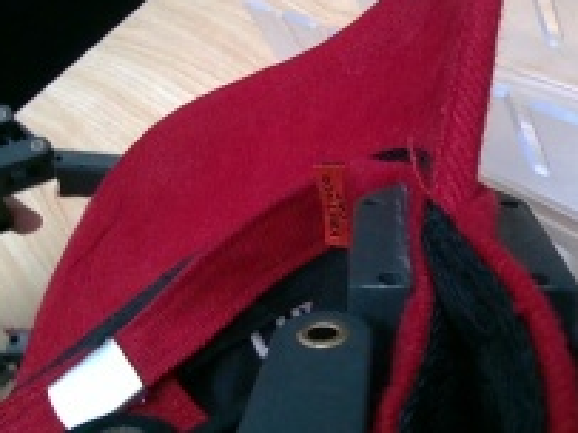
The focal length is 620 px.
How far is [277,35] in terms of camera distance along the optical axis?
34.2 cm

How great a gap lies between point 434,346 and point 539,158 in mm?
179

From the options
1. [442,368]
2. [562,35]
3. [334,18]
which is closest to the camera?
[442,368]

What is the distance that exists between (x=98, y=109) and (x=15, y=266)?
0.446 ft

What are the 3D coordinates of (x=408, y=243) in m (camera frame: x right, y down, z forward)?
(0.019, 0.004, 0.095)

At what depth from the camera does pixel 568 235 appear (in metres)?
0.242

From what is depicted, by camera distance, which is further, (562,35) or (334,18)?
(334,18)

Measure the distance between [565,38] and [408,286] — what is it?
8.99 inches

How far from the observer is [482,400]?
2.94 inches

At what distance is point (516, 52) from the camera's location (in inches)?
11.73

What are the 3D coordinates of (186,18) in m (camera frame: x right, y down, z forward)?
(-0.079, -0.158, 0.506)

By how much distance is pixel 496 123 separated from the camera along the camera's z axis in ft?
0.760

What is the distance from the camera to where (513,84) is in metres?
0.303

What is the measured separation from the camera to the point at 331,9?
422mm

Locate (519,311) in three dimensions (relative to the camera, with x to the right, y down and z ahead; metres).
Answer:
(0.029, 0.012, 0.074)

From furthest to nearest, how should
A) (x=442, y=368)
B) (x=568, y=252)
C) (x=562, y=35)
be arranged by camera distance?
(x=562, y=35), (x=568, y=252), (x=442, y=368)

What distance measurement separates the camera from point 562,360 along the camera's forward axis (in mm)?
68

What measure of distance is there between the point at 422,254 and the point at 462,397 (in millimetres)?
23

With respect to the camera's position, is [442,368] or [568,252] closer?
[442,368]

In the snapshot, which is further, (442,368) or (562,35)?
(562,35)

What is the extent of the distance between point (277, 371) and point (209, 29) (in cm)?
44.3

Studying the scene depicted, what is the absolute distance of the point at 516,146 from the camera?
232 millimetres
